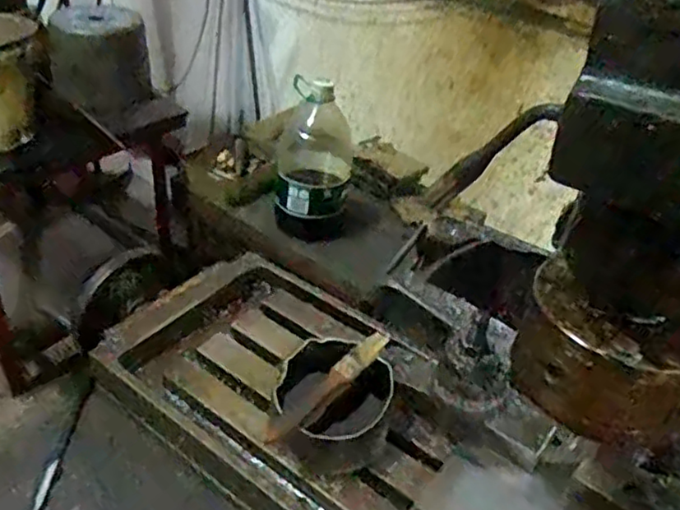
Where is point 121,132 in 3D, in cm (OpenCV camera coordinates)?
(-56.6, -31.8, 163.0)

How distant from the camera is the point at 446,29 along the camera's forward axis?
1.757 meters

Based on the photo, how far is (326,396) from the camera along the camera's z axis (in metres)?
0.544

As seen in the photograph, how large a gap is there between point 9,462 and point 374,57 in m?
1.477

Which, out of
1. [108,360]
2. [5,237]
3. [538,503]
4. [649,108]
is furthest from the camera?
[5,237]

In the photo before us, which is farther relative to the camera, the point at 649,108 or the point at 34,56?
the point at 34,56

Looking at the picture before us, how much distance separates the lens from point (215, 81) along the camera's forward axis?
231.2 cm

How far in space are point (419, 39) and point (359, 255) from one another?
62.4 cm

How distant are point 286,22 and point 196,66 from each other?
0.363 meters

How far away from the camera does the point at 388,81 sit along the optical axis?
1.947 meters

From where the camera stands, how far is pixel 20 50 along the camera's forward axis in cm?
131.8

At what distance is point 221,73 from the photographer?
230.0cm

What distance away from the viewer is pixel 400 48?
6.132ft

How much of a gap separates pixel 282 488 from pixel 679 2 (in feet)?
1.453

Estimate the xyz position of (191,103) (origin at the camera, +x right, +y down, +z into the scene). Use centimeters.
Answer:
(-54.5, -55.5, 232.4)

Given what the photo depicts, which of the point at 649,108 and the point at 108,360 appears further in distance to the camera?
the point at 108,360

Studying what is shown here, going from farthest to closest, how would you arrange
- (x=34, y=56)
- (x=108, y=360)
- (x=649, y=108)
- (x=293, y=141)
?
(x=293, y=141) → (x=34, y=56) → (x=108, y=360) → (x=649, y=108)

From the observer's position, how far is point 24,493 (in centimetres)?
144.4

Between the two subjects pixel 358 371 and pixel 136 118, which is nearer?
pixel 358 371

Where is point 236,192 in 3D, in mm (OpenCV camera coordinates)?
(-292, -174, 1788)

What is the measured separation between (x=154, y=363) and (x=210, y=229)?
116.1cm

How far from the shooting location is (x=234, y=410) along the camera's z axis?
0.599 meters

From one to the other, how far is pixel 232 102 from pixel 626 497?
209.2 centimetres
